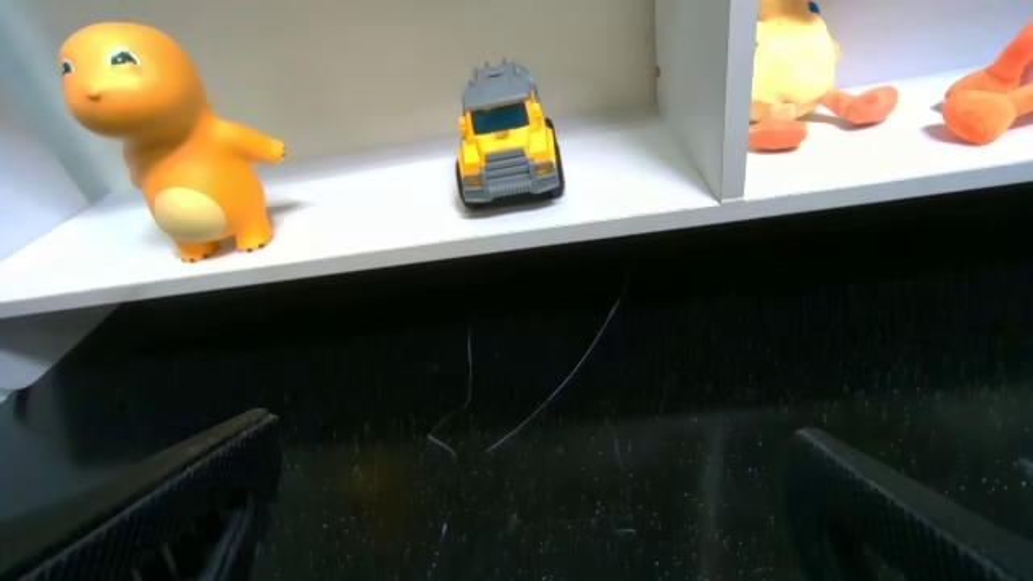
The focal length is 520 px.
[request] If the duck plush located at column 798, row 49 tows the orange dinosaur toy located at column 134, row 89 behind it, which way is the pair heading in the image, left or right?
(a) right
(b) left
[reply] a
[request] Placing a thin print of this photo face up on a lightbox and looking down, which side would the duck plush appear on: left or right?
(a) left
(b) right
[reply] b
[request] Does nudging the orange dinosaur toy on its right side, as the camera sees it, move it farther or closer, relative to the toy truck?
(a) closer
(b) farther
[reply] b
